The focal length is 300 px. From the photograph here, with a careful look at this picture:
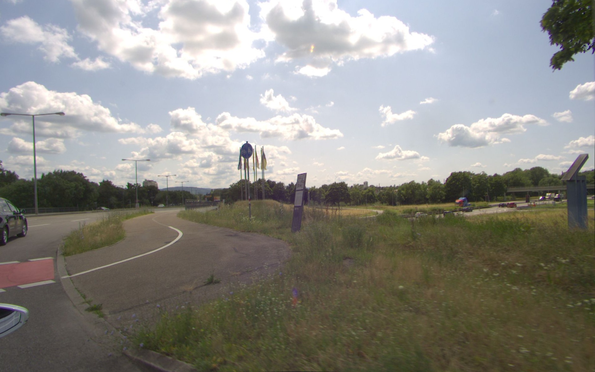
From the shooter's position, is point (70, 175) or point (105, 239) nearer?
point (105, 239)

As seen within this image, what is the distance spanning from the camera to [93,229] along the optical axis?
12067mm

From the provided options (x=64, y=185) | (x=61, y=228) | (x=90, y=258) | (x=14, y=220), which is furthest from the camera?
(x=64, y=185)

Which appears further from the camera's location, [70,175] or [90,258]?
[70,175]

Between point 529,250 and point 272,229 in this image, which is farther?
point 272,229

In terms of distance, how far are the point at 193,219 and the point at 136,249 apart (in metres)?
8.25

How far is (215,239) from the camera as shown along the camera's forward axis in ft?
31.9

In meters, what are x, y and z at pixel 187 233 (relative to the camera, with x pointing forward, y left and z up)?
(11.34, 4.10, -1.50)

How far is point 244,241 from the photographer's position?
9.11 metres

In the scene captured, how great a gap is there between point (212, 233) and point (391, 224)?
6.27 m

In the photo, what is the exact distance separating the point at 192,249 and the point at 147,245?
199 cm

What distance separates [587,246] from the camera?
18.2ft

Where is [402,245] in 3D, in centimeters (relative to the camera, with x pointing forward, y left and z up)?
(716, -245, -122)

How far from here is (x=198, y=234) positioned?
36.5 feet

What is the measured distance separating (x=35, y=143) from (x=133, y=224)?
83.5ft

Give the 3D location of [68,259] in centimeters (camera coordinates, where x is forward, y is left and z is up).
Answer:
(775, 585, -166)

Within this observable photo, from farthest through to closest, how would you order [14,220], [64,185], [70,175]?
[70,175]
[64,185]
[14,220]

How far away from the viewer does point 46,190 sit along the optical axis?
205 feet

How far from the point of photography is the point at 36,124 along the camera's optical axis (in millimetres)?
32049

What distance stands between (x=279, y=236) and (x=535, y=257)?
630cm

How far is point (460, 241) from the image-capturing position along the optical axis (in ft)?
20.1

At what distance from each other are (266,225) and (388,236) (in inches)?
193

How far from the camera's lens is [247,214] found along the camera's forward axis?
51.6 feet
